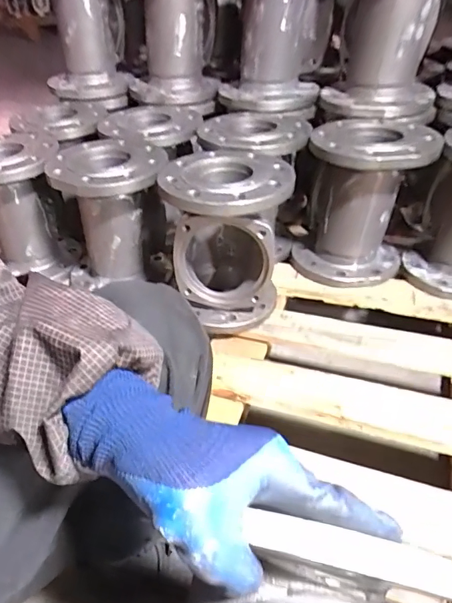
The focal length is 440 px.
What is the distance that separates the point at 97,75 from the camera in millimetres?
988

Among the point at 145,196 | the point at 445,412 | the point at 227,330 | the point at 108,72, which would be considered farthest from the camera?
the point at 108,72

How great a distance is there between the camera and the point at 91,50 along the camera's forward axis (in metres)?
1.00

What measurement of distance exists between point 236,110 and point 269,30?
12.5cm

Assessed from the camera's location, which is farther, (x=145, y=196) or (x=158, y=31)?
(x=158, y=31)

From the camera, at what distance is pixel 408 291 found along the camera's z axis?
0.82m

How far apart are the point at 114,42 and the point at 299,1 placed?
15.52 inches

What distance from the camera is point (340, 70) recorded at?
3.416ft

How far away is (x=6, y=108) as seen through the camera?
7.011 feet

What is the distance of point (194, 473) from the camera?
0.18 metres

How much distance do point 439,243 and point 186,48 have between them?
1.977 feet

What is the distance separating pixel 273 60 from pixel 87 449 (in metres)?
0.90

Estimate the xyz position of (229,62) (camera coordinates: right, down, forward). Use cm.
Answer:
(-1.2, -51.1, 113.1)

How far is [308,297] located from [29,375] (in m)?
0.69

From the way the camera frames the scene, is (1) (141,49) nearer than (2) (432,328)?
No

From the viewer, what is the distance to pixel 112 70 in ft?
3.41

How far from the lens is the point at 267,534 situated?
0.621 ft

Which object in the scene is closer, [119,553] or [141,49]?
[119,553]

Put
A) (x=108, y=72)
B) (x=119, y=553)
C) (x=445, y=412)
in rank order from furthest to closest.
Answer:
(x=108, y=72) > (x=445, y=412) > (x=119, y=553)

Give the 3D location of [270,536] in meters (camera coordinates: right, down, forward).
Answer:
(0.020, 0.109, 0.189)

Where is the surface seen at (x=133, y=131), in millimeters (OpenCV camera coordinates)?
(-175, -286, 842)

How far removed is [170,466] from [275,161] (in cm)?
60.9

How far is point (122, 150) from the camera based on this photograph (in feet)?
2.55
